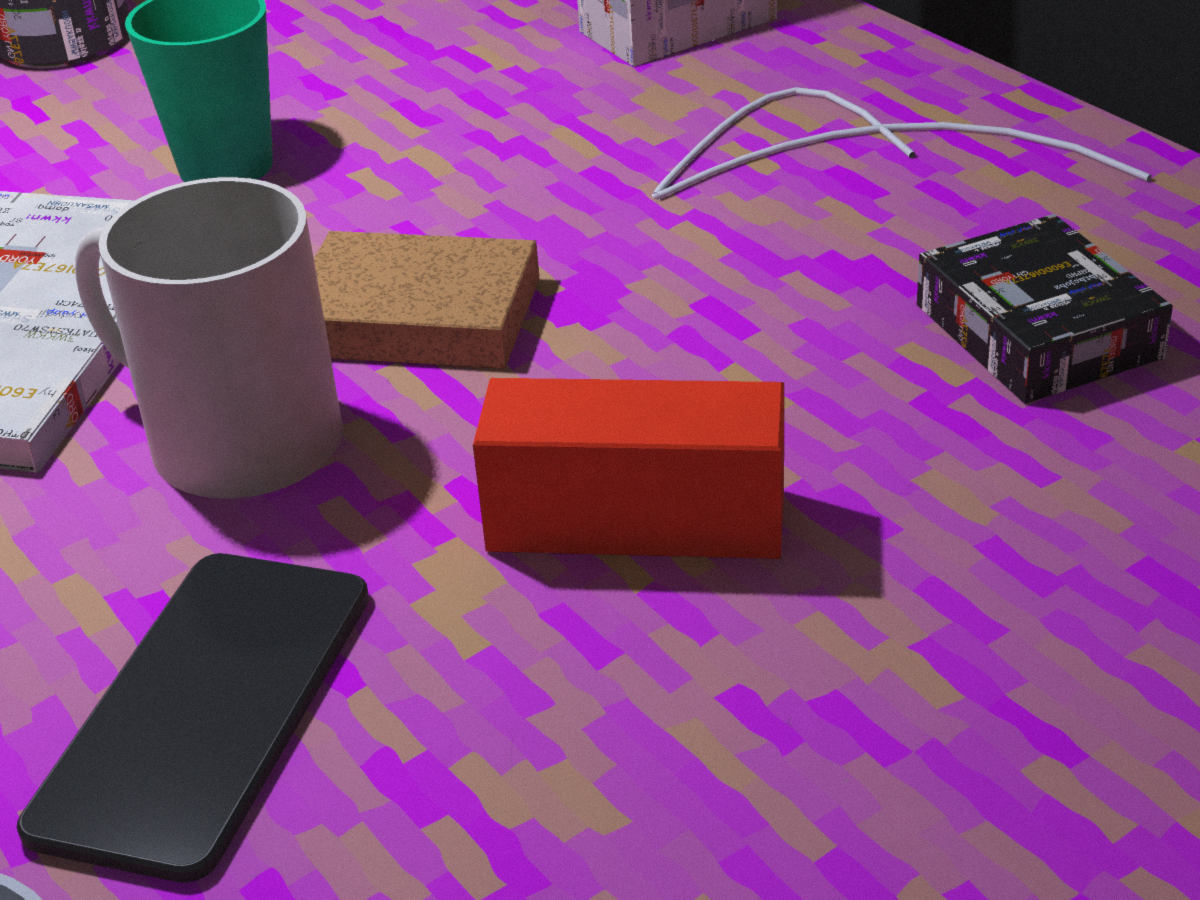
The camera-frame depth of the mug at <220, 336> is twenty-nine inches.
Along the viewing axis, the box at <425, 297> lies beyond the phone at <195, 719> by seven inches.
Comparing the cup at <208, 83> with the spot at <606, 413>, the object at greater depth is the cup at <208, 83>.
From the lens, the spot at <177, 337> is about twenty-nine inches away.
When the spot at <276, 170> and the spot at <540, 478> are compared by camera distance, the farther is the spot at <276, 170>.
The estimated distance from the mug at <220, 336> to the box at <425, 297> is six inches.
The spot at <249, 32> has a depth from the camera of thirty-eight inches.
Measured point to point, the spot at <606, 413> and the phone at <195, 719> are eight inches apart.
